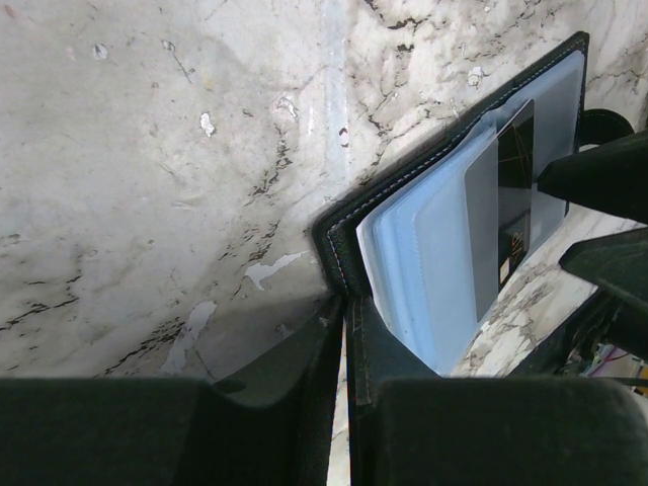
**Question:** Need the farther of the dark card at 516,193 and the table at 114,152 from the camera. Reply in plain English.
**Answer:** The dark card is deeper.

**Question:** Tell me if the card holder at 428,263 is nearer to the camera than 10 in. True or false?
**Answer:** true

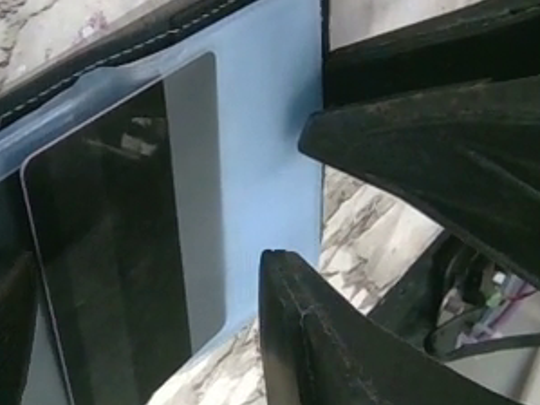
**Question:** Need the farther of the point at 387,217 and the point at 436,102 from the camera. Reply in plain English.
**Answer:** The point at 387,217 is deeper.

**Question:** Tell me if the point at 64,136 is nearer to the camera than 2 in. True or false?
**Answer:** false

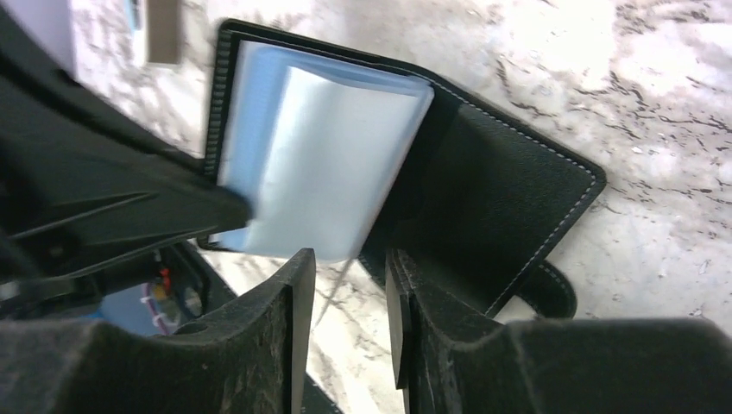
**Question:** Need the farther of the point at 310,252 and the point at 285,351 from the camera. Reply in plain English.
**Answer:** The point at 310,252 is deeper.

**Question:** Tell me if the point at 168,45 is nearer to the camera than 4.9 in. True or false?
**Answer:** false

